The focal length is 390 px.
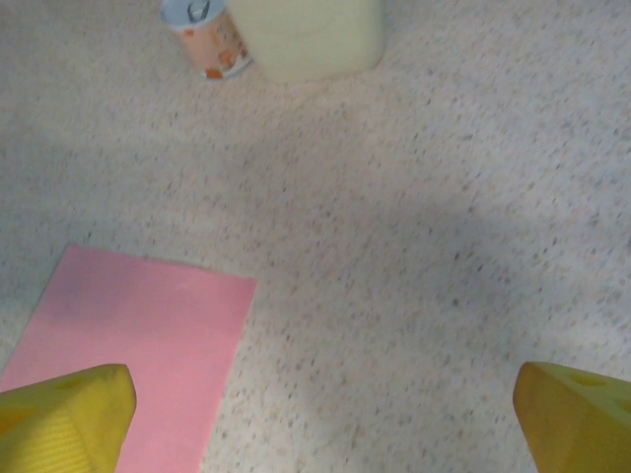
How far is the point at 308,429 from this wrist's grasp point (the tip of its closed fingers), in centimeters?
16.8

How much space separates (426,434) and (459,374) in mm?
40

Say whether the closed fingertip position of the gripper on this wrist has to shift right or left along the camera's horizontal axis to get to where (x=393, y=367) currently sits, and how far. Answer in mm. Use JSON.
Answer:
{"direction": "right", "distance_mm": 47}

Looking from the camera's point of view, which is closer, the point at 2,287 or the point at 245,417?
the point at 245,417

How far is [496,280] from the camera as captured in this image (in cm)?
24.7

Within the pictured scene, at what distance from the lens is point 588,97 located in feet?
0.922

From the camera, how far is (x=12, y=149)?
16.94 inches

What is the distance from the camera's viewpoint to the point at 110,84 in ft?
1.420

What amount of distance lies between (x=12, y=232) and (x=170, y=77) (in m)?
0.222

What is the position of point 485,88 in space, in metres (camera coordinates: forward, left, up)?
(0.306, -0.135, 0.122)

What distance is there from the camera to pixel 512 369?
22.5 cm

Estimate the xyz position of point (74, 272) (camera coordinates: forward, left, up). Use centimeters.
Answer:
(33.7, 21.3, -2.8)

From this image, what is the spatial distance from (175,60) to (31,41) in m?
0.257

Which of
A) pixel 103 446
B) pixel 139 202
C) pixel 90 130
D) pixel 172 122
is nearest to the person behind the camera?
pixel 103 446

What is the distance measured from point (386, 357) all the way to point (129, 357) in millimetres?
193

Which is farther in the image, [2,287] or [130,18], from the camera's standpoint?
[130,18]

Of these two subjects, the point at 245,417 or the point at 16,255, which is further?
the point at 16,255

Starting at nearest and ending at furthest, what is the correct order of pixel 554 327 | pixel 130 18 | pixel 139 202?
pixel 554 327 → pixel 139 202 → pixel 130 18

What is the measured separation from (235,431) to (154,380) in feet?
0.242

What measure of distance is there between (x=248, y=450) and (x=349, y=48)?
1.019ft

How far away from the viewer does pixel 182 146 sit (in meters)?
0.364

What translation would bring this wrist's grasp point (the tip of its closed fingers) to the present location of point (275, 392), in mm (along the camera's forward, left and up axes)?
(160, 29, -66)

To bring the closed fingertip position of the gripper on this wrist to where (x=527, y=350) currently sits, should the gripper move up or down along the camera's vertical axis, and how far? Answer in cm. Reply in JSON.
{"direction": "down", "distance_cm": 3.1}

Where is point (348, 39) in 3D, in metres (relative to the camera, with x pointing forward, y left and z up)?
(0.311, -0.026, 0.163)

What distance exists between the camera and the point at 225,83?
0.384 m

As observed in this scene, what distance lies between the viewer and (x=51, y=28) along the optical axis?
1.688 ft

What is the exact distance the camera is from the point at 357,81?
0.342m
